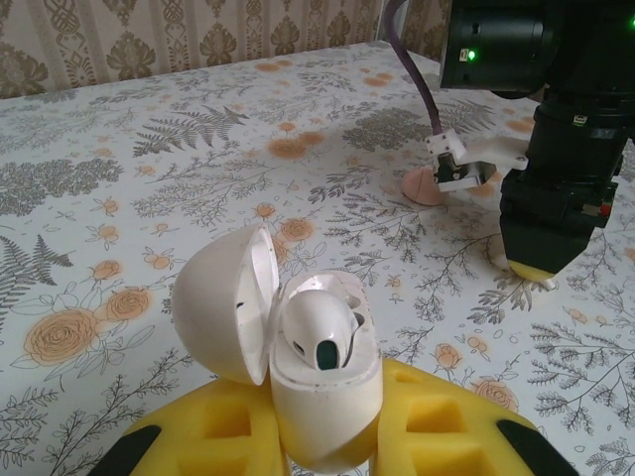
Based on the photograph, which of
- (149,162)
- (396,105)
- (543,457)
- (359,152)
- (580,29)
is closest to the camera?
(543,457)

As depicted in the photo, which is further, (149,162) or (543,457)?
(149,162)

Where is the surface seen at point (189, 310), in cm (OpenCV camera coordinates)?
(-2.4, 1.3, 7.1)

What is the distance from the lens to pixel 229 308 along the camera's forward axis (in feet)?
0.223

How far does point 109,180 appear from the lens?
368 mm

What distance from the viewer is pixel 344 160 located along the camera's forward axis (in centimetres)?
44.4

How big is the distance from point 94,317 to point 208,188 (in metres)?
0.163

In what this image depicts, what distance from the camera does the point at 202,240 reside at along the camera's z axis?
322 mm

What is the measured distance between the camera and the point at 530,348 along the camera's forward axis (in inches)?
10.91

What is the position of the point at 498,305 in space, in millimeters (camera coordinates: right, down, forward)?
(141, 53, 304)

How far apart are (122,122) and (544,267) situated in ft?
1.522

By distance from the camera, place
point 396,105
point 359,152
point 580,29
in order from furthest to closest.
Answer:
1. point 396,105
2. point 359,152
3. point 580,29

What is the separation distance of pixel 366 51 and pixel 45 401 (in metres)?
0.776

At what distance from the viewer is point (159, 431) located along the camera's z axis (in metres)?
0.066

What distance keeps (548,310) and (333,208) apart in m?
0.202

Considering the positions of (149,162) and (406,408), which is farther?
(149,162)

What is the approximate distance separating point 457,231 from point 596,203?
137 mm

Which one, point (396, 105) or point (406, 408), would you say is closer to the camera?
point (406, 408)

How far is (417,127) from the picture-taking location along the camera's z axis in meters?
0.534

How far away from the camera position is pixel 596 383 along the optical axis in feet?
0.858

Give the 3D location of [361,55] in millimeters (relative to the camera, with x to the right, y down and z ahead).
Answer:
(80, -359, 752)

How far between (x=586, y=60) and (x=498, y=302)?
17.7 centimetres

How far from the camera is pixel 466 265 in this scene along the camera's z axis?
1.099 ft
